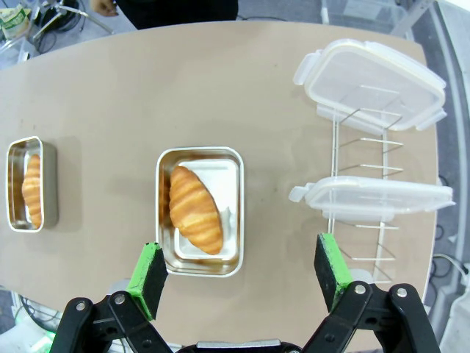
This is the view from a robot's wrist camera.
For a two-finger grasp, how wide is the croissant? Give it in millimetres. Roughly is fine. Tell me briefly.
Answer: Close to 70 mm.
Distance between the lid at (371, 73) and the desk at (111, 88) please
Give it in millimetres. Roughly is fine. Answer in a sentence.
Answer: That's roughly 438 mm.
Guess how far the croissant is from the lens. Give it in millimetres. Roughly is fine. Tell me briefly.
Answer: Depth: 382 mm.
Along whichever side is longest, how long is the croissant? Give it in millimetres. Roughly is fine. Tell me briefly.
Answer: Approximately 132 mm.
